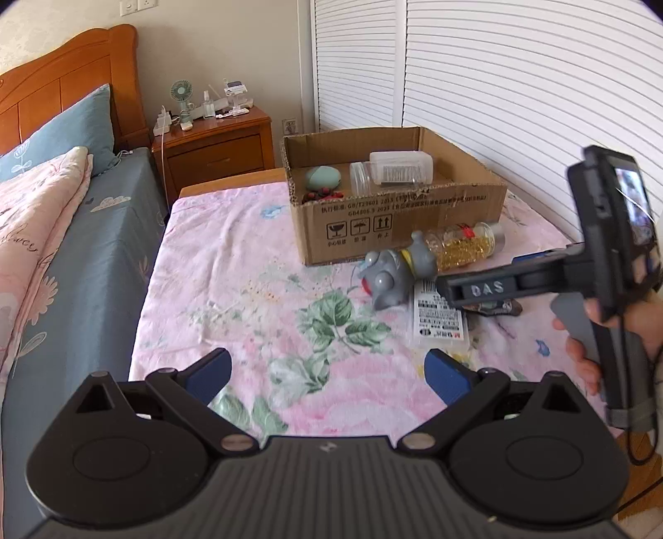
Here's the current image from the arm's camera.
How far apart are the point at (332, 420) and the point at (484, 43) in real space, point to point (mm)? about 736 millimetres
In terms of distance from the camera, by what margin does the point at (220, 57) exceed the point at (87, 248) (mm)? about 577 millimetres
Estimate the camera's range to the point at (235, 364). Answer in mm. about 247 millimetres
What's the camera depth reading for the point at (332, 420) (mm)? about 210 millimetres
